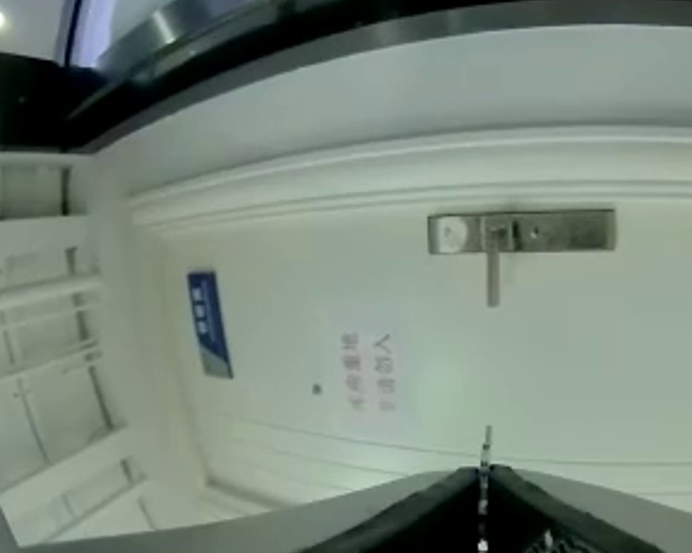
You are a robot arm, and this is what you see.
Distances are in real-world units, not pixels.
range point (493,181) to point (426,289):
23.9 cm
point (426,289) to point (532,131) depth separation:
18.7 cm
deeper of point (654,30) and point (138,311):
Point (138,311)
greater camera distance (point (493,181), point (169,54)):
Point (169,54)
estimated 3D distance, point (169,54) to point (138,311):
78.8 cm
viewer distance to point (525,263):
56.6 cm
Euclidean distance point (532,131) to point (654,30):
27.8 cm
